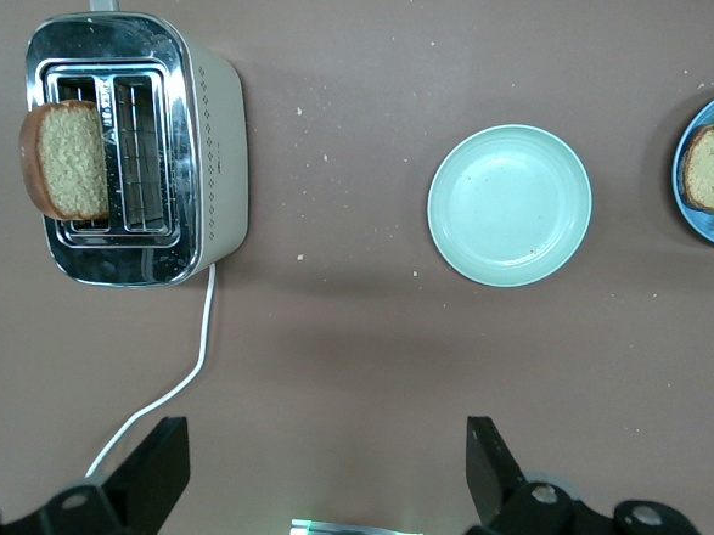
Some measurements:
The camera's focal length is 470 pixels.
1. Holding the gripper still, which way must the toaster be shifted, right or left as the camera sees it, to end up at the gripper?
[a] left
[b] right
[b] right
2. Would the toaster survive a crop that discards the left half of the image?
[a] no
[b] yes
[a] no
